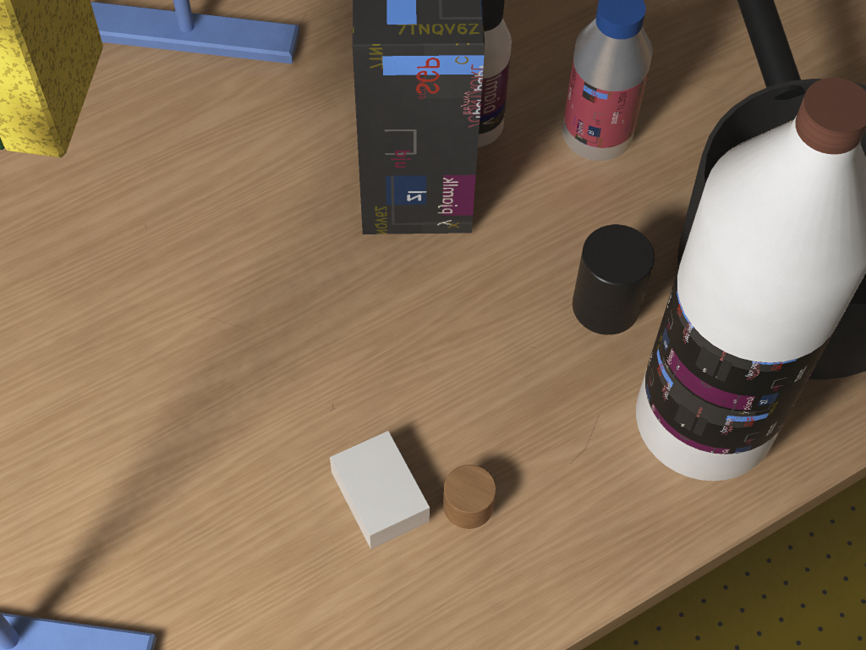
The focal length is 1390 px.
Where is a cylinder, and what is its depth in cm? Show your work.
Location: (468, 496)
Edges: (467, 528), (471, 465)
Apparent span = sqrt((471 - 467)^2 + (528 - 465)^2) = 63 px
Physical span ≈ 3.8 cm
Distance = focal length * physical span / apparent span = 1390 * 3.8 / 63 = 83.8 cm
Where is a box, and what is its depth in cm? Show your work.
Location: (418, 112)
Edges: (356, 117), (479, 117)
Apparent span = 479 - 356 = 123 px
Physical span ≈ 7.3 cm
Distance = focal length * physical span / apparent span = 1390 * 7.3 / 123 = 82.5 cm
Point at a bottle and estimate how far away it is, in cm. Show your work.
Location: (607, 81)
Edges: (571, 72), (645, 84)
Apparent span = sqrt((645 - 571)^2 + (84 - 72)^2) = 75 px
Physical span ≈ 4.9 cm
Distance = focal length * physical span / apparent span = 1390 * 4.9 / 75 = 90.8 cm
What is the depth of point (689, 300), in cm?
71.7
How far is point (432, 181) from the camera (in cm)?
88.3
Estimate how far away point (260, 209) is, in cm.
94.5
